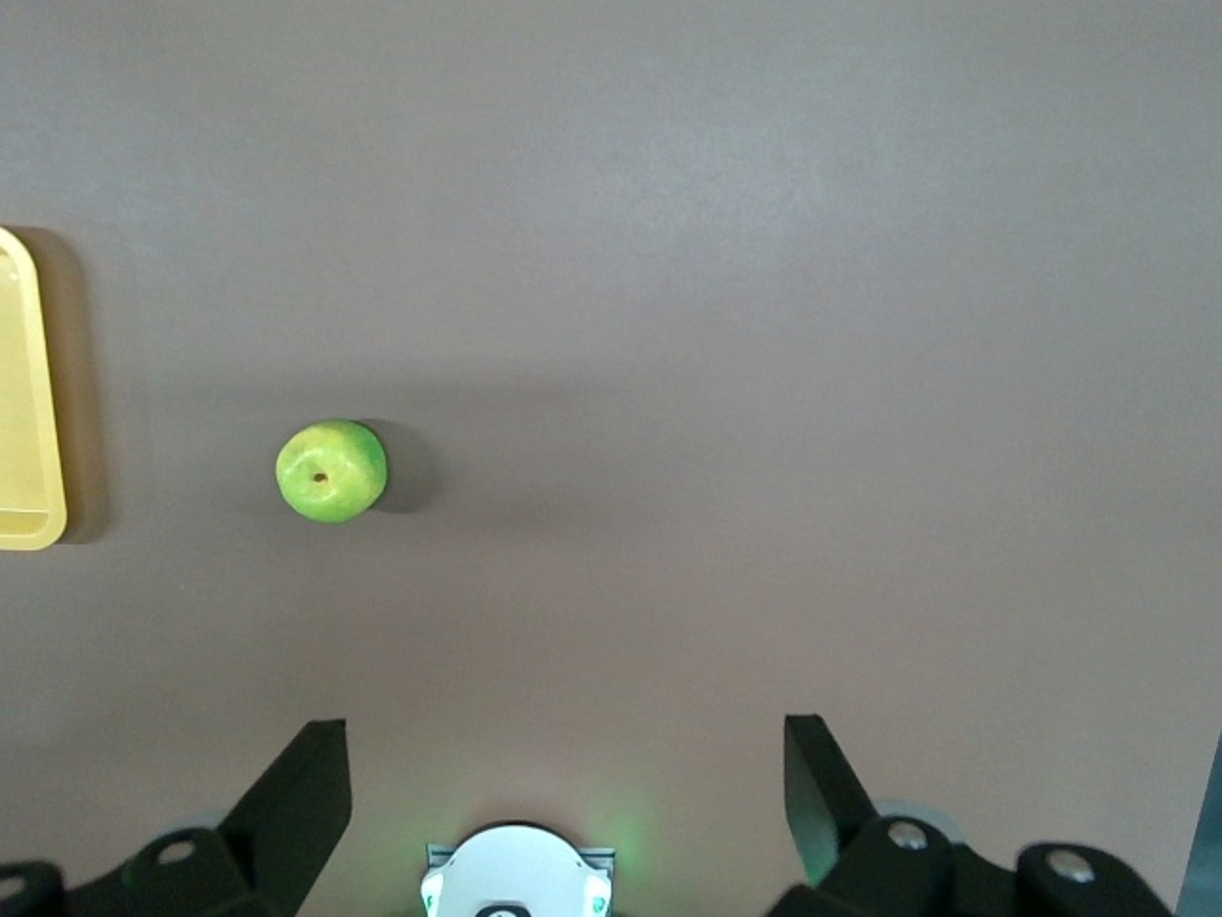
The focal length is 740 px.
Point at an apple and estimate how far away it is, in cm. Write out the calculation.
Pixel: (333, 463)
Edges: (283, 496), (381, 447)
Span in the image = √((381 - 283)² + (496 - 447)²) = 110 px
Physical span ≈ 8.2 cm
Distance = focal length × physical span / span in the image = 740 × 8.2 / 110 = 55.2 cm
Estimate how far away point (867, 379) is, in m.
0.615
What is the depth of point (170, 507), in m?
0.639
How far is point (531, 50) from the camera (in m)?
0.550
